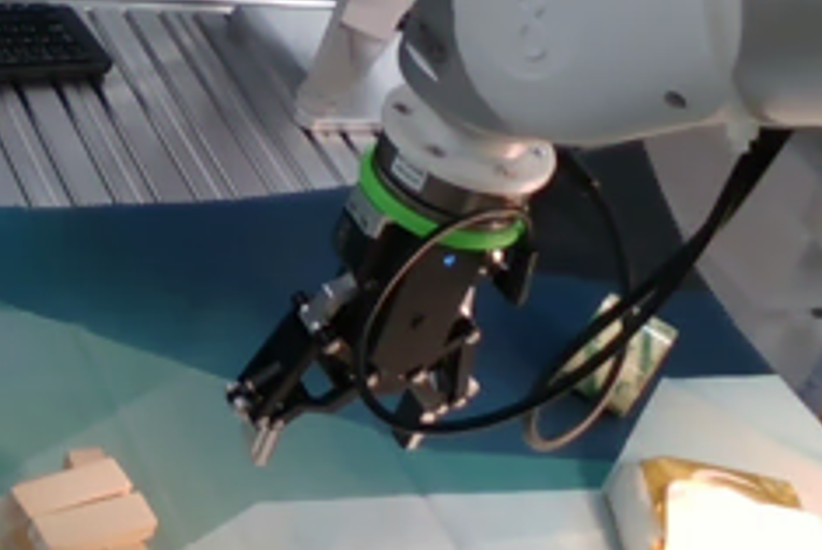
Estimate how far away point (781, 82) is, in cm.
49.3
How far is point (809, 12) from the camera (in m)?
0.475
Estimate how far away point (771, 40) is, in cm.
48.7
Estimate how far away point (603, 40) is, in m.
0.531
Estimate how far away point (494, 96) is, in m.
0.575
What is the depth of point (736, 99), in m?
0.510
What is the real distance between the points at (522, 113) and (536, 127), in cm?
0.7
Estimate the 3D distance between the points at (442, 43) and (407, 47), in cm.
2.9
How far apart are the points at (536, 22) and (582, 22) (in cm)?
2.0
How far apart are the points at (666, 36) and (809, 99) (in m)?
0.049
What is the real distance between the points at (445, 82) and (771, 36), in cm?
26.0
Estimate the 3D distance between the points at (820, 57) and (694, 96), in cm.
4.8
